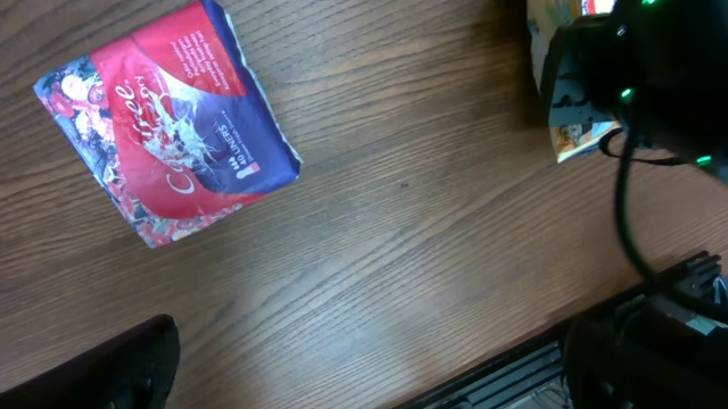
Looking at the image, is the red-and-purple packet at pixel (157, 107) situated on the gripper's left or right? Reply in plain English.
To bring the tool in line with the red-and-purple packet at pixel (157, 107), nudge it left.
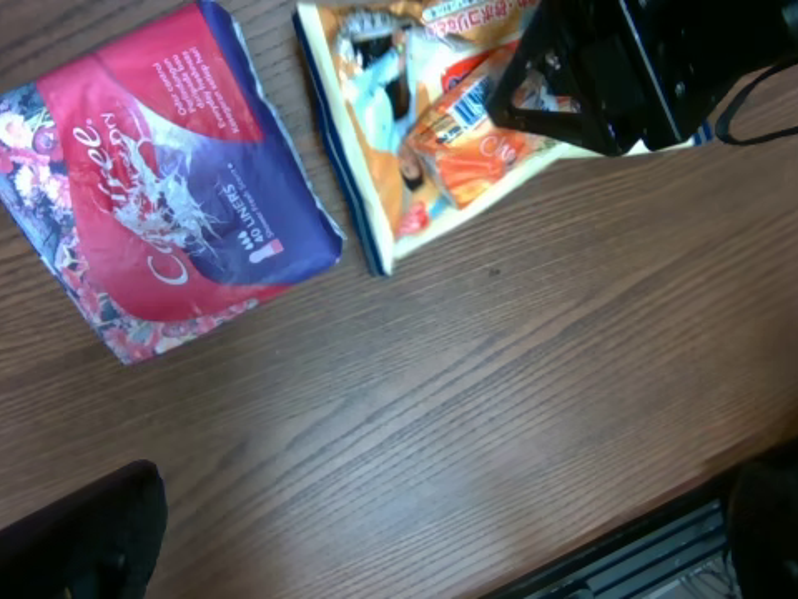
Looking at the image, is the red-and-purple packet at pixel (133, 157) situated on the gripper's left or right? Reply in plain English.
To bring the tool in line with the red-and-purple packet at pixel (133, 157), nudge it left.
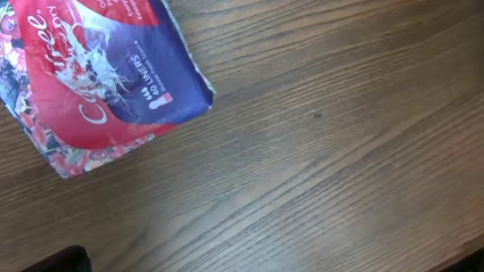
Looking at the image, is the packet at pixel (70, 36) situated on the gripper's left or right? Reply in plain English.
To bring the tool in line with the packet at pixel (70, 36), nudge it left.
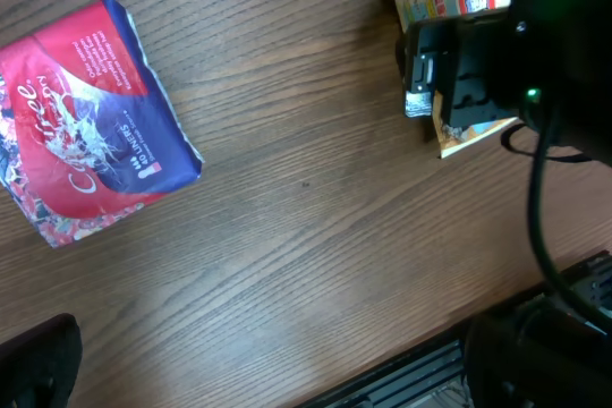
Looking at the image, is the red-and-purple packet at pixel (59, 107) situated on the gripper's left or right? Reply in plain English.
To bring the tool in line with the red-and-purple packet at pixel (59, 107), nudge it left.
